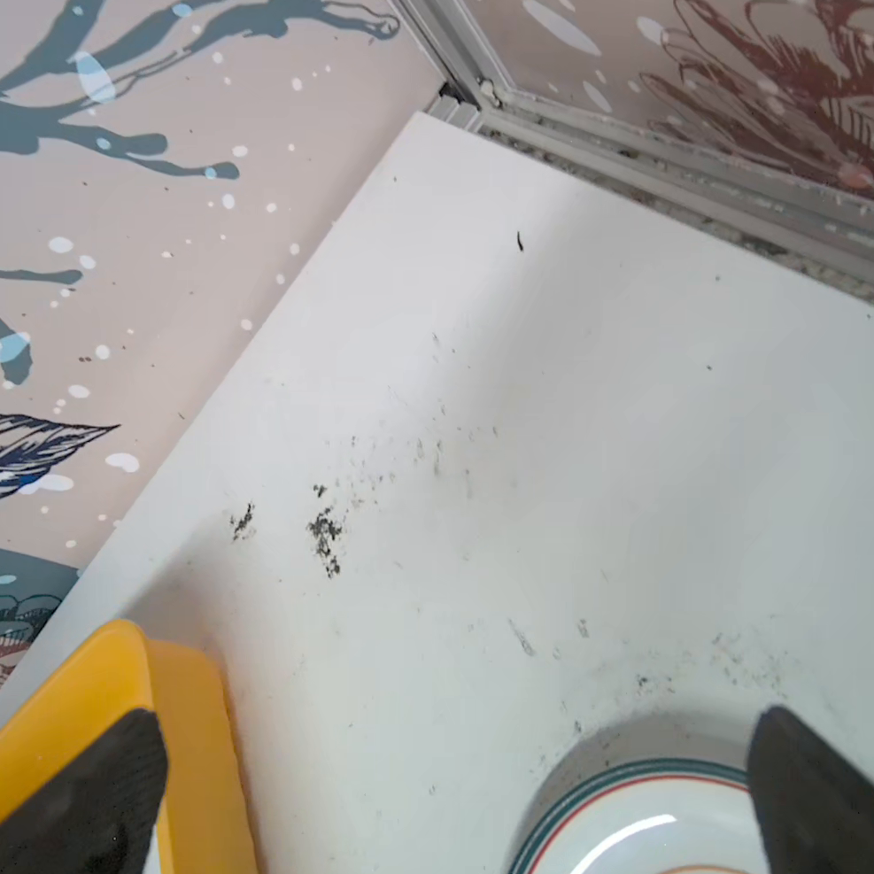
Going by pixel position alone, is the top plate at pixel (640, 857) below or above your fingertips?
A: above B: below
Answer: B
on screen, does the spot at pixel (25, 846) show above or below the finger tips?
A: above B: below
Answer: B
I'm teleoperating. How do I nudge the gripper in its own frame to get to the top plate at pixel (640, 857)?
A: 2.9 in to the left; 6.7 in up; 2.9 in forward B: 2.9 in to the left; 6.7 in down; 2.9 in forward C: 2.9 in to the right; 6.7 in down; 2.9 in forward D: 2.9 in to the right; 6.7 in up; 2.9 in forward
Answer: C
